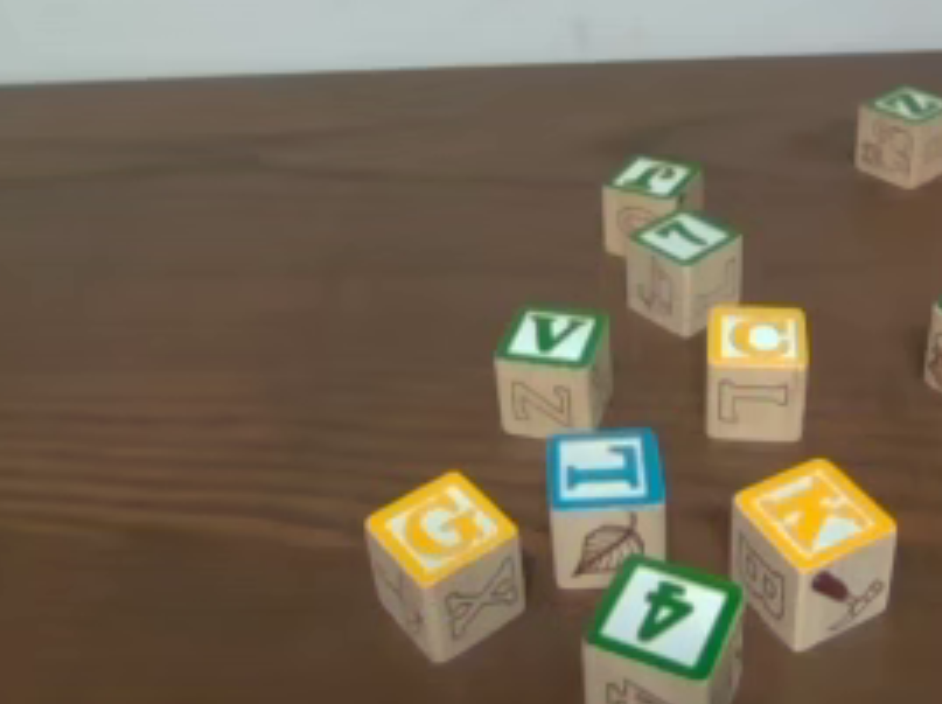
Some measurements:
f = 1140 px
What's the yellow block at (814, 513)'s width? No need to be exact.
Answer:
27 millimetres
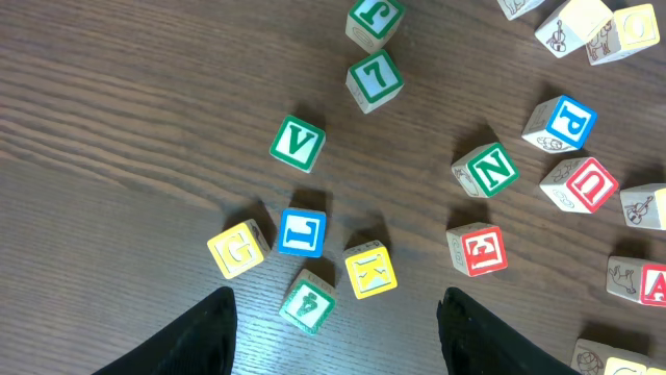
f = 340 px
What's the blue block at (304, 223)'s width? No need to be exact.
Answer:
31 millimetres
